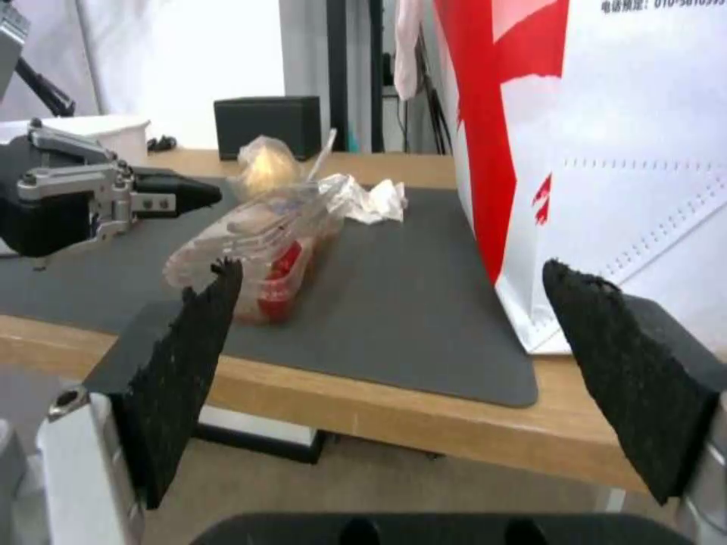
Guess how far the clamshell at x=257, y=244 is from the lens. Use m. 0.295 m
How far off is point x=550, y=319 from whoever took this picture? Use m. 0.241 m
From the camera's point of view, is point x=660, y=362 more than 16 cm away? no
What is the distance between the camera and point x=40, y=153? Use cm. 21.3 cm
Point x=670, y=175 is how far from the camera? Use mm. 203 mm
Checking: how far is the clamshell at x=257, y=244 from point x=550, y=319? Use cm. 21.8 cm
